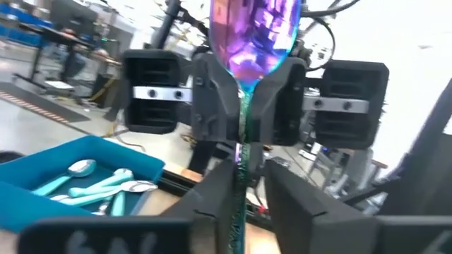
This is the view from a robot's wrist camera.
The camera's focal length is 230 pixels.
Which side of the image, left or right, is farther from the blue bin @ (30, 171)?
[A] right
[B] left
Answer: [A]
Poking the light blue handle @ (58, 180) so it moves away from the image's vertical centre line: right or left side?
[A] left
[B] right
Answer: [B]
